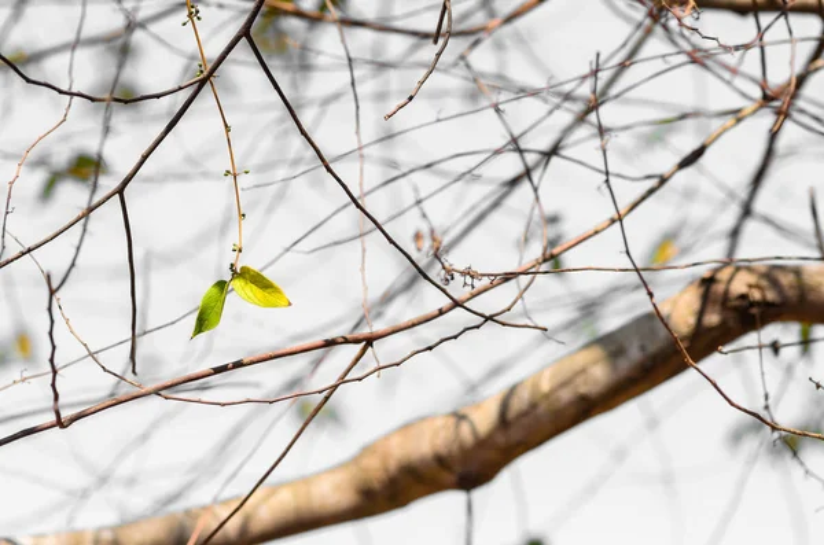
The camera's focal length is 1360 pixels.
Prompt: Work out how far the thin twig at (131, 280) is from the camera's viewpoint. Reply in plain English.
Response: About 1.038m from the camera.

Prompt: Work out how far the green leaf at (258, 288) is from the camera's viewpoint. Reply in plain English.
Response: About 1.038m from the camera.

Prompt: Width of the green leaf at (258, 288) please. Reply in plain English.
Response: Approximately 0.022m.

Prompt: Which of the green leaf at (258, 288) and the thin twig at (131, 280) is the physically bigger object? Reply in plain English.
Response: Probably the thin twig.

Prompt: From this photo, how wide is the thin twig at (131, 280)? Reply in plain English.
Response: About 0.004m across.

